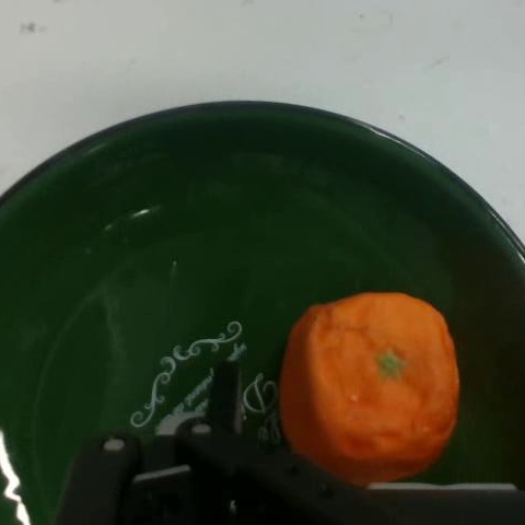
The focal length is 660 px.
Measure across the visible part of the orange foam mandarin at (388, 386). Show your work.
True size ≈ 5.8 cm
Endpoints: (281, 400), (458, 377)
Apparent size = √((458 − 281)² + (400 − 377)²) = 178 px
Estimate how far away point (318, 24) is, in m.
0.296
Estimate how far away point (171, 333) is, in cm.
24.6
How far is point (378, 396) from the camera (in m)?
0.192
